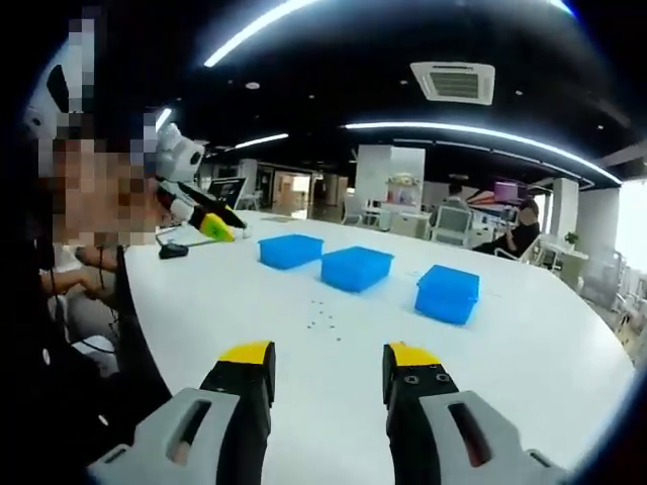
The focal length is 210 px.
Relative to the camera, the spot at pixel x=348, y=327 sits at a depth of 12.1 inches.
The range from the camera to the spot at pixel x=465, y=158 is 150.8 inches.
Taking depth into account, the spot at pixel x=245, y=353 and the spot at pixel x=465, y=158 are 208.4 inches apart.
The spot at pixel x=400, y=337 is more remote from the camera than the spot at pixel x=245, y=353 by 7.7 inches.
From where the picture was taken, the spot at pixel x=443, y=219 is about 94.6 inches away.
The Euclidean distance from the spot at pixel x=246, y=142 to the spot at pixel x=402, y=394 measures 210.7 inches.
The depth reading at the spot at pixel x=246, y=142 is 172.7 inches.
